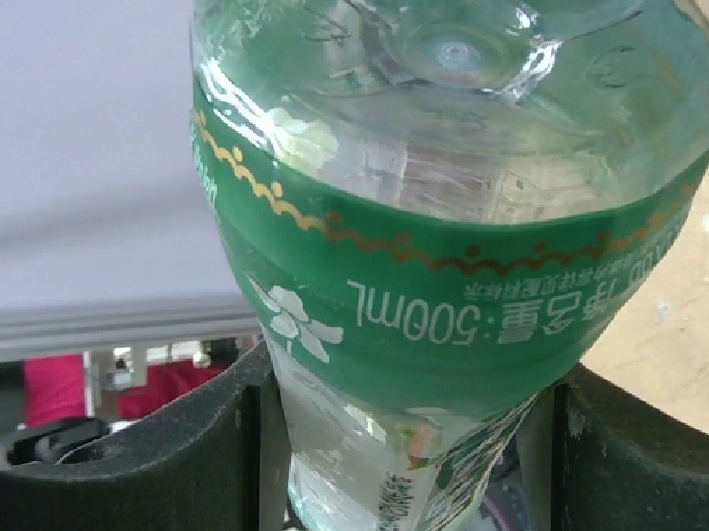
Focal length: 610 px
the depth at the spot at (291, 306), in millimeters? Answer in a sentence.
The spot at (291, 306) sits about 63 mm away.
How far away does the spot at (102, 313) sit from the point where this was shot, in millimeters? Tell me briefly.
Depth: 833 mm.
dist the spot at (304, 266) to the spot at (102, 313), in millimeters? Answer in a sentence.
It's about 843 mm.
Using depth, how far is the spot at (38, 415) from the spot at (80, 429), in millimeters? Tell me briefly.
Close to 926 mm.
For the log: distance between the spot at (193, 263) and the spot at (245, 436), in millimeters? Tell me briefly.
Straight line: 745 mm.
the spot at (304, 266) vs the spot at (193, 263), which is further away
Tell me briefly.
The spot at (193, 263), I'd say.
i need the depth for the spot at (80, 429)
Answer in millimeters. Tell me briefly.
Maybe 532 mm.
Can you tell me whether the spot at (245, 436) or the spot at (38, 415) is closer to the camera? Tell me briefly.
The spot at (245, 436), by the look of it.
